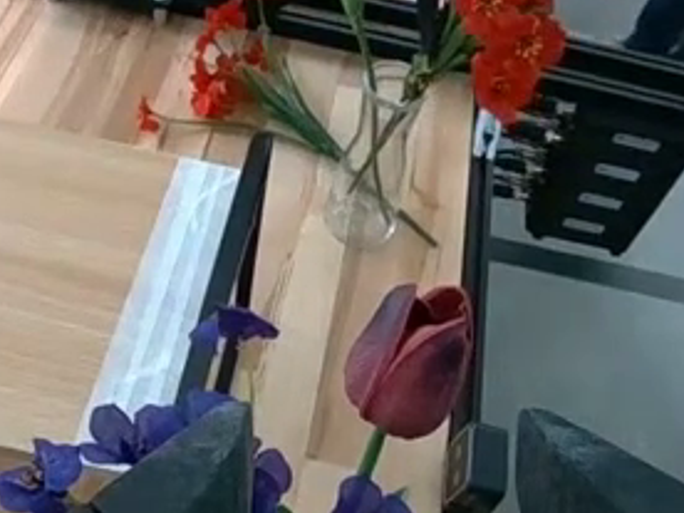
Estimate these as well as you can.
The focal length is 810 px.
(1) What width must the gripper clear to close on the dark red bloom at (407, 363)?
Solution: 37 millimetres
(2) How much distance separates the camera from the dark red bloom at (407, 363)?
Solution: 226 millimetres
